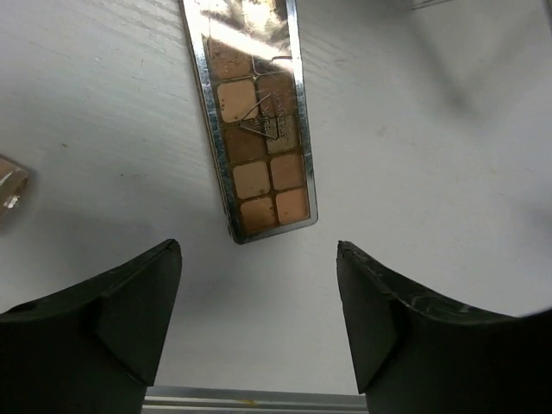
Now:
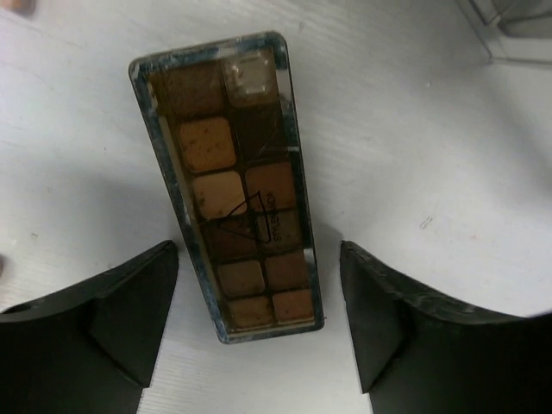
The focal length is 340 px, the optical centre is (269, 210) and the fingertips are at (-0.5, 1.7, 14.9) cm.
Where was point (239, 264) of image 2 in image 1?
[250, 166]
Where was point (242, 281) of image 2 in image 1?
[252, 184]
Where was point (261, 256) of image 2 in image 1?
[268, 157]
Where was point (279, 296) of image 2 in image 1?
[281, 196]
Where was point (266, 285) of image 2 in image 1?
[271, 186]
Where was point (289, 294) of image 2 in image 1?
[289, 194]
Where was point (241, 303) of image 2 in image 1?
[250, 204]
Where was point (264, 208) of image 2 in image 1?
[273, 111]
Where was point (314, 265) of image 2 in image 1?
[311, 168]
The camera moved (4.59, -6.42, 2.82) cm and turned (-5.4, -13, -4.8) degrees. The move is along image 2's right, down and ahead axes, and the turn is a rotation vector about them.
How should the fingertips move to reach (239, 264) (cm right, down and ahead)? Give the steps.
Match in image 1: (250, 166)
Lens distortion: small
With the camera's turn undone = (250, 166) rotated by (5.4, 13, 4.8) degrees = (333, 134)
Parallax in y = 134 − 264 = -130 px
Pixels from centre = 134 − 210 = -76 px
Depth = (focal length × move down − pixels from centre × move ahead) ÷ parallax = (340 × (-6.42) − (-76) × 2.82) ÷ (-130) = (-2182.8 − (-214.32)) ÷ (-130) = -1968.48 ÷ (-130) = 15.1 cm
Right of the camera = (x − centre x) × depth ÷ focal length = (239 − 269) × 15.1 ÷ 340 = -1.3 cm
Down from the camera = (y − centre y) × depth ÷ focal length = (264 − 210) × 15.1 ÷ 340 = 2.4 cm
Offset = (right, down, depth) − fingertips = (-1.3, 2.4, 15.1) − (-0.5, 1.7, 14.9) = (-0.8, 0.7, 0.2) cm
If I closed now, would that point be between the fingertips? yes
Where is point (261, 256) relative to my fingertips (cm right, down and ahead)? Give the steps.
Match in image 1: (268, 157)
Lens distortion: small
With the camera's turn undone = (268, 157) rotated by (5.4, 13, 4.8) degrees = (353, 125)
Parallax in y = 125 − 256 = -131 px
Pixels from centre = 125 − 210 = -85 px
Depth = (focal length × move down − pixels from centre × move ahead) ÷ parallax = (340 × (-6.42) − (-85) × 2.82) ÷ (-131) = (-2182.8 − (-239.7)) ÷ (-131) = -1943.1 ÷ (-131) = 14.8 cm
Right of the camera = (x − centre x) × depth ÷ focal length = (261 − 269) × 14.8 ÷ 340 = -0.3 cm
Down from the camera = (y − centre y) × depth ÷ focal length = (256 − 210) × 14.8 ÷ 340 = 2.0 cm
Offset = (right, down, depth) − fingertips = (-0.3, 2.0, 14.8) − (-0.5, 1.7, 14.9) = (0.2, 0.3, -0.1) cm
If I closed now, would that point be between the fingertips? yes
